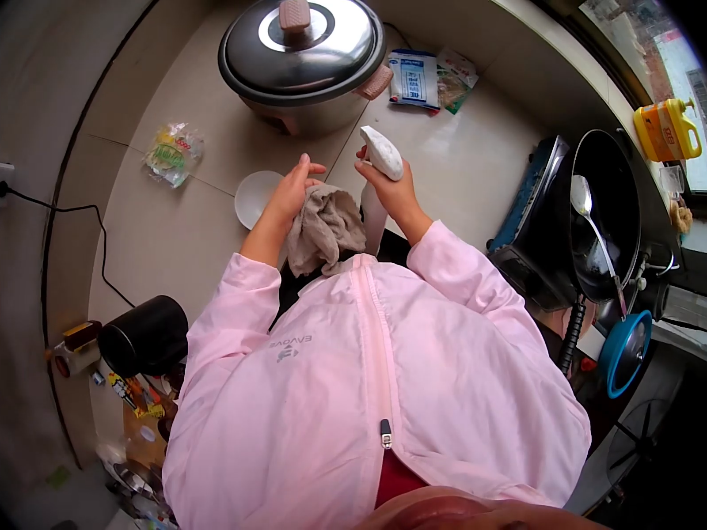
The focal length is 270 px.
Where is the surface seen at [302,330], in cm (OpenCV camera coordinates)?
(-4.5, 5.9, 23.5)

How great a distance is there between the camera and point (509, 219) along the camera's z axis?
1.784 ft

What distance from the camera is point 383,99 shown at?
0.529 metres

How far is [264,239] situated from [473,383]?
28.8cm

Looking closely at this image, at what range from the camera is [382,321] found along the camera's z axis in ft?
0.796

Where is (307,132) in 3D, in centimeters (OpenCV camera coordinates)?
(-8.4, -25.4, 47.2)

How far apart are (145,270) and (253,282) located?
0.448 meters

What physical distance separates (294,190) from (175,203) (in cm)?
39.7

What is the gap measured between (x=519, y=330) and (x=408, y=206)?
220mm

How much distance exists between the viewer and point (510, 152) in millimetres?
552

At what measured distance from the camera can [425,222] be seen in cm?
36.5

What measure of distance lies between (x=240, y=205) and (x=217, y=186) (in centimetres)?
11.9

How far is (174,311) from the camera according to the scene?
1.872 ft

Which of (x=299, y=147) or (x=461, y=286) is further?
(x=299, y=147)

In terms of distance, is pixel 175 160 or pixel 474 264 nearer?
pixel 474 264

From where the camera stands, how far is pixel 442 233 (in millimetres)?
366

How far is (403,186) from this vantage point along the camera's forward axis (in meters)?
0.362

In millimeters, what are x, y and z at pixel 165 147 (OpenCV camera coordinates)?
(-441, -280, 483)

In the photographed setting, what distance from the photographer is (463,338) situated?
0.219 m

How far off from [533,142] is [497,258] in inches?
13.30
